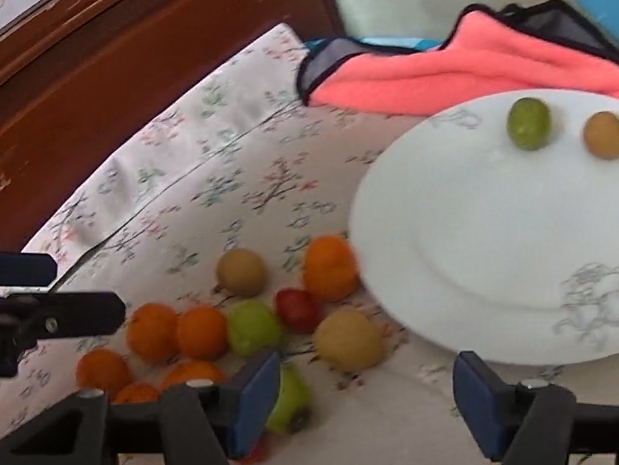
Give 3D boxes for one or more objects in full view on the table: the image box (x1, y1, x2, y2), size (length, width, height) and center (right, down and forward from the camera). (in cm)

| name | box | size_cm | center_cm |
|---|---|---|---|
| orange fruit | [302, 235, 358, 302] | [2.5, 2.4, 3.0] | [1.2, 2.2, 24.8] |

